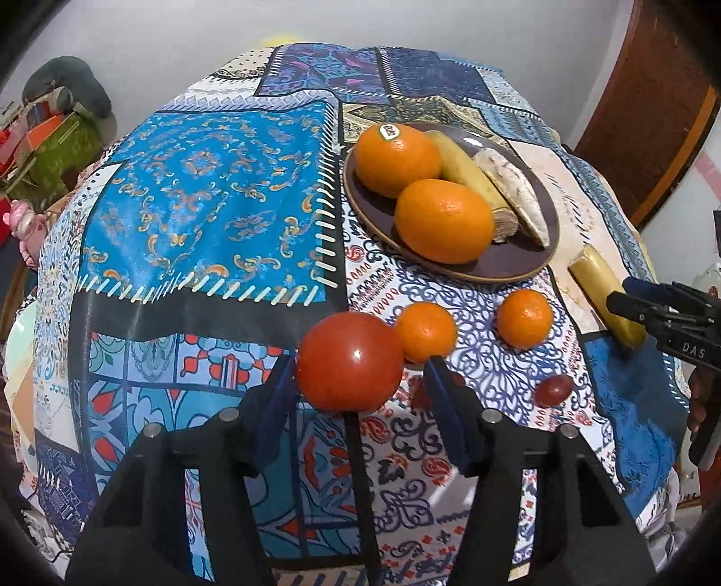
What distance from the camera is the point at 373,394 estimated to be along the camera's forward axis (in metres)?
0.10

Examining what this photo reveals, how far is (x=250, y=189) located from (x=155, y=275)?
0.10 metres

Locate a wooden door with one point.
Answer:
(653, 112)

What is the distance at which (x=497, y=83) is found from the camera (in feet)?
1.32

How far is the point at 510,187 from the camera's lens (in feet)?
0.58

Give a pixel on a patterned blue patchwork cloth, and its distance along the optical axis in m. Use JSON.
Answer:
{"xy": [203, 203], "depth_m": 0.182}

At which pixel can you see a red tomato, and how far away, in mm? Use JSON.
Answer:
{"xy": [349, 360], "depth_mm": 98}

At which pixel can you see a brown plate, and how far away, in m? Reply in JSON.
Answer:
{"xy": [532, 266], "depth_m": 0.175}

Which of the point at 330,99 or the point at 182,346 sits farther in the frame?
the point at 330,99

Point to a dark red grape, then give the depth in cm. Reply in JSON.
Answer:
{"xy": [554, 390], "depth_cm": 12.7}

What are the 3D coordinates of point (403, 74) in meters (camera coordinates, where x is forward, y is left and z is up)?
(0.390, -0.078, 0.395)

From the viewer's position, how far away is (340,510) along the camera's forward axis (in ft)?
0.32

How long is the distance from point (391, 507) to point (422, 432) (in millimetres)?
42

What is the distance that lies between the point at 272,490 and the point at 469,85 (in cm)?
61.2

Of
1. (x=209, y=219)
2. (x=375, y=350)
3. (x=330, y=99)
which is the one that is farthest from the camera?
(x=330, y=99)

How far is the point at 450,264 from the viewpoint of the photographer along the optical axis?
0.17 metres

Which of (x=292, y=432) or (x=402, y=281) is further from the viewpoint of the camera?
(x=402, y=281)

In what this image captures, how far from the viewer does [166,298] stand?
5.70 inches

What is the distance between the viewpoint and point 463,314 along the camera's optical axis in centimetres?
16.2

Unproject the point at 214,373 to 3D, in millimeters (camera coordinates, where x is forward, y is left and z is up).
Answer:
(120, 73, -41)

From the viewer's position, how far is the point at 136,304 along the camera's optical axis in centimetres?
14.6
